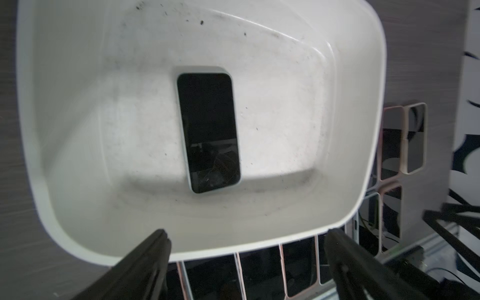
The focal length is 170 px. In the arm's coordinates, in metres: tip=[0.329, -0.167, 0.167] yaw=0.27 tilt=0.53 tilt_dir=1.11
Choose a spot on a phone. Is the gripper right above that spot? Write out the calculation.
Phone: pixel (205, 92)
Spot straight below the gripper: (204, 177)
Gap right in the picture: about 0.003 m
Gap up in the picture: about 0.104 m
Picture right, in the arm's axes = (cos(yaw), sin(yaw)) = (cos(0.27), sin(0.27)) = (0.964, 0.267)
Picture up, in the arm's axes = (-sin(yaw), cos(yaw)) = (-0.267, 0.964)
Move = gap right * picture right + gap up * picture up = 0.003 * (0.964, 0.267) + 0.104 * (-0.267, 0.964) = (-0.025, 0.101) m
Goal = tip + move = (0.329, -0.167) + (-0.025, 0.101) = (0.304, -0.066) m
Length of the move = sqrt((-0.025)^2 + 0.101^2) = 0.104 m
Lined up (within 0.02 m)? 0.104 >= 0.02, so no
